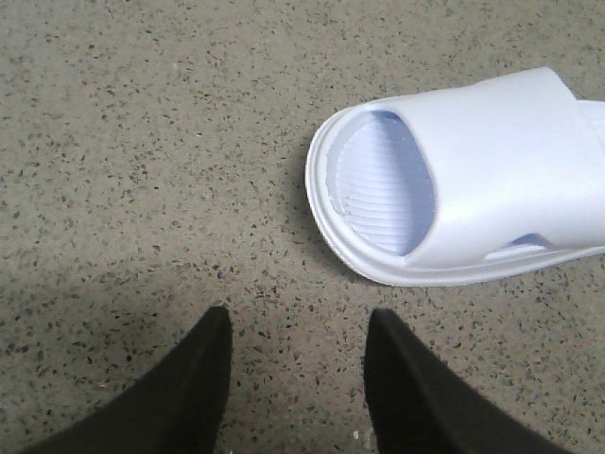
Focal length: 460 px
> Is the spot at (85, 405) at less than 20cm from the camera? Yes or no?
yes
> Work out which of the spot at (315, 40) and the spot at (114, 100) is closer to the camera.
the spot at (114, 100)
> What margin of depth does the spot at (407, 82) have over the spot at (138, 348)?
9.4cm
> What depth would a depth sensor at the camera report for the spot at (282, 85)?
25.2cm
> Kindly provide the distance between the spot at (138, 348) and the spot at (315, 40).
19.1cm
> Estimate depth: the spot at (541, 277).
23.8cm
